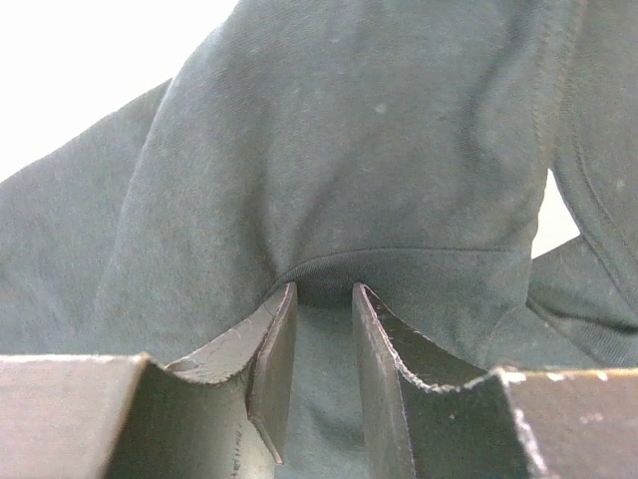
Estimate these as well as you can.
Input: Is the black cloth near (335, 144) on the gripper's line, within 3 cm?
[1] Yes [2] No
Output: 2
